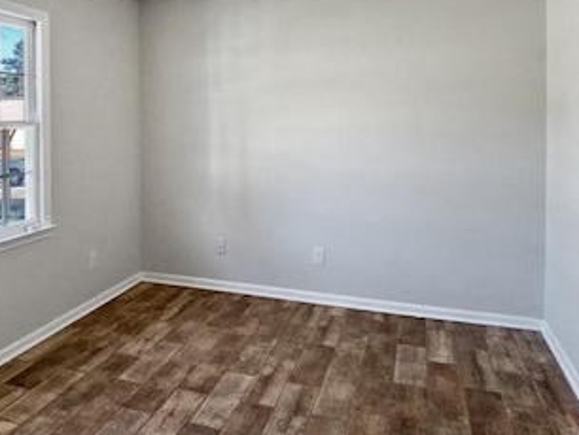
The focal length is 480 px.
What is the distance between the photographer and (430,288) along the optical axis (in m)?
3.91

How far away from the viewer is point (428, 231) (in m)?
3.83

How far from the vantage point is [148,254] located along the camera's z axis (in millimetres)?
4393

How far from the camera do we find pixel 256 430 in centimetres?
248

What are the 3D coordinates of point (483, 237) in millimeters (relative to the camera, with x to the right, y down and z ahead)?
(1350, 91, 3753)

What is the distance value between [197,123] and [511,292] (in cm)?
270

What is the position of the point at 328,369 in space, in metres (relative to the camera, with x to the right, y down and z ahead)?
(0.19, 0.85, 3.07)

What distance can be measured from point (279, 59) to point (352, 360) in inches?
89.3

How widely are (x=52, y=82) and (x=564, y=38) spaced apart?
324cm

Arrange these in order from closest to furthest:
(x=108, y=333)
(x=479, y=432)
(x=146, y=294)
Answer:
(x=479, y=432), (x=108, y=333), (x=146, y=294)

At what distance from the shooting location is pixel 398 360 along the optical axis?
128 inches

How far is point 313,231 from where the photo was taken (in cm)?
403

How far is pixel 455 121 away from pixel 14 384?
10.8ft

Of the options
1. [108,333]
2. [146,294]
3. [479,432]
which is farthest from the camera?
[146,294]

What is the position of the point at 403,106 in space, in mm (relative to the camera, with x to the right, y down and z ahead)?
(834, -866, 3689)

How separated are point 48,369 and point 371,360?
1.93 metres

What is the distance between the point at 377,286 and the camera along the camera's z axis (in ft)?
13.1

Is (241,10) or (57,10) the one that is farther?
(241,10)

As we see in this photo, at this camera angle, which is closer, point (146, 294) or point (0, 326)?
point (0, 326)

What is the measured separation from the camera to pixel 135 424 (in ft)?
8.02

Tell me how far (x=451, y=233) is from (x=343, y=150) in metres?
0.98

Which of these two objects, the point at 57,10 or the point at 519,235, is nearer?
the point at 57,10

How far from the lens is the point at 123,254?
411cm
